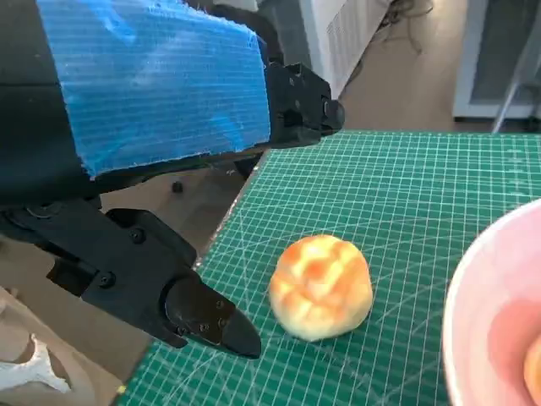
Would you mind estimating how wide the round bun @ column 319, row 288 is?
A) 13 centimeters B) 7 centimeters
B) 7 centimeters
For the log: distance between the round bun @ column 319, row 288 and the pink bowl @ column 493, row 304?
A) 38 centimeters B) 19 centimeters C) 74 centimeters D) 10 centimeters
D) 10 centimeters
What's the camera's distance to the round bun @ column 319, row 288?
A) 23 centimeters B) 11 centimeters
A) 23 centimeters
